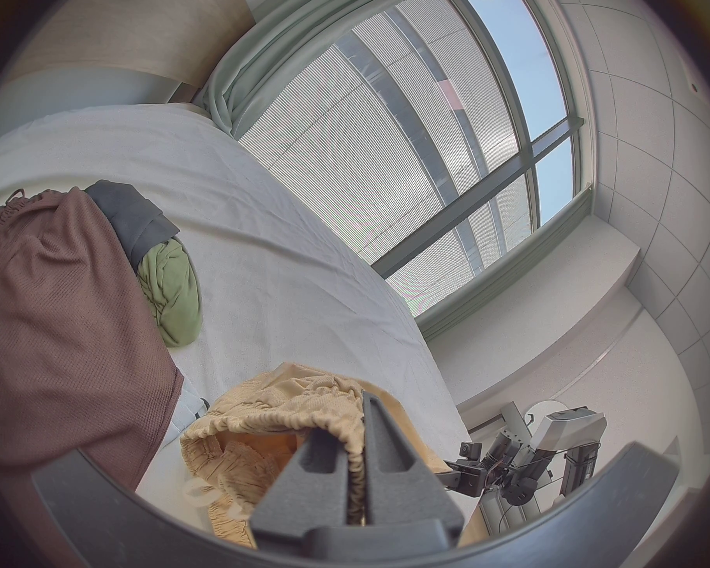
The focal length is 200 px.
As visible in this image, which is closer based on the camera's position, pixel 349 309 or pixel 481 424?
pixel 349 309

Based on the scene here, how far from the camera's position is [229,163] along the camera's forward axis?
0.567 metres

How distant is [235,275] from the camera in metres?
0.332

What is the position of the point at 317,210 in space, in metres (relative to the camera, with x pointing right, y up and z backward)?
(-0.234, 0.466, -1.220)

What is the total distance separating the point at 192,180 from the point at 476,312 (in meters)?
2.447

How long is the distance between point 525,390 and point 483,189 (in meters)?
2.282

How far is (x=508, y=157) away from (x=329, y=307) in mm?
1843

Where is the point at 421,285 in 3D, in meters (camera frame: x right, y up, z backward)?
(0.600, -0.011, -1.775)

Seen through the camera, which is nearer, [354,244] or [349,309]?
[349,309]

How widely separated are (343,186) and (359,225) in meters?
0.301

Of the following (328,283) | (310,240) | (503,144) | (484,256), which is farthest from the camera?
(484,256)

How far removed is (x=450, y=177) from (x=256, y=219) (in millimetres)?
1356

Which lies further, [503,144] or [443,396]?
[503,144]

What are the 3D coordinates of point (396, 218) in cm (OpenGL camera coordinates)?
(29.9, 47.1, -139.9)

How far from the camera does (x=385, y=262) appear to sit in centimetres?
158.4

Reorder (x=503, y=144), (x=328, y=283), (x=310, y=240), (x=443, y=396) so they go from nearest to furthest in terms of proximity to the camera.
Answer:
(x=328, y=283)
(x=310, y=240)
(x=443, y=396)
(x=503, y=144)

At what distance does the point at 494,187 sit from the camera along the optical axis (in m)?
1.261

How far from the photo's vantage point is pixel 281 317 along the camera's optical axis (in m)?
0.370

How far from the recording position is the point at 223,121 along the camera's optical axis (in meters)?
0.658

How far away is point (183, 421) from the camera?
0.445ft

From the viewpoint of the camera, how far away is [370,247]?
1.506 m

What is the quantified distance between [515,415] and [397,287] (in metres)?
1.842

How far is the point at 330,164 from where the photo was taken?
1058mm
